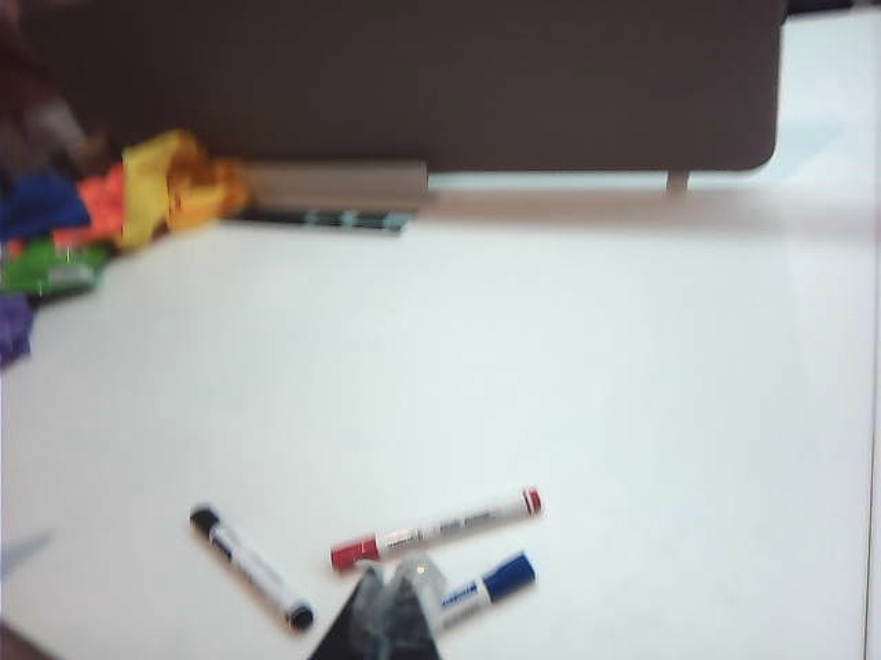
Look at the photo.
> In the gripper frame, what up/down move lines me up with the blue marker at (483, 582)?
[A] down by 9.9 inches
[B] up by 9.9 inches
A
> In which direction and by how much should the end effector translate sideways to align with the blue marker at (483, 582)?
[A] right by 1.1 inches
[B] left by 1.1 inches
A
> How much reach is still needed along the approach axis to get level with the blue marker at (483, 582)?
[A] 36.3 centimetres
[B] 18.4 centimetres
B
